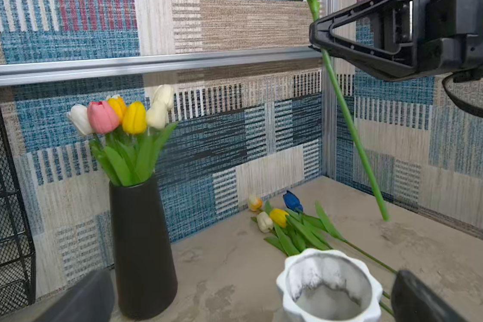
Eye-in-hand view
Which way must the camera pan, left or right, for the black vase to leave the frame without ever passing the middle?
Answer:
Right
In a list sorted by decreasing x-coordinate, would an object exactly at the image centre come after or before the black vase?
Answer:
Before
